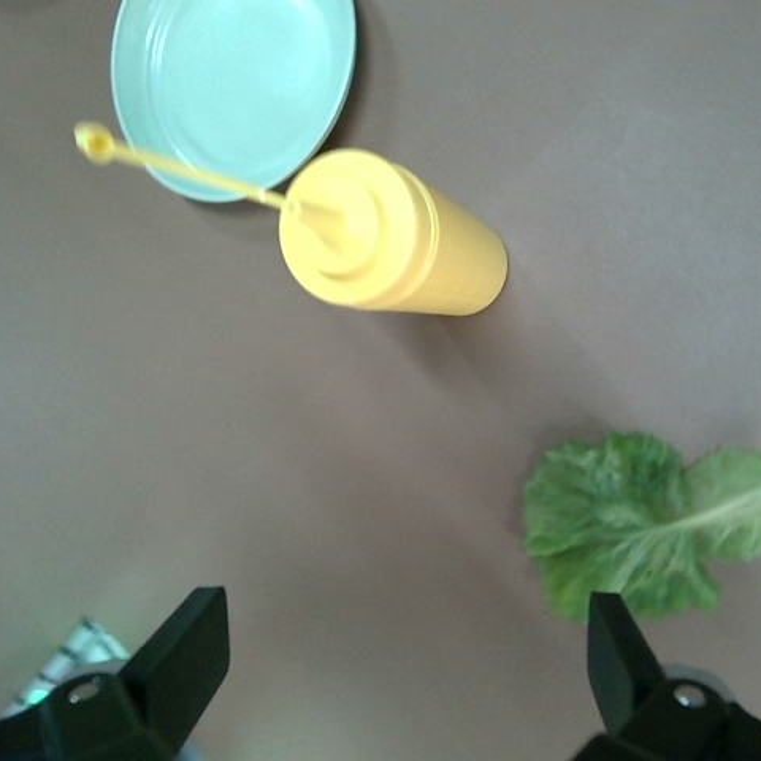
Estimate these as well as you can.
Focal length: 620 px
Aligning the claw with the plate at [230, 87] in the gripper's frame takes 14.7 cm left and 23.9 cm up.
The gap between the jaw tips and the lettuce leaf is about 23.0 cm.
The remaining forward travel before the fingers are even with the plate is 30.7 cm.
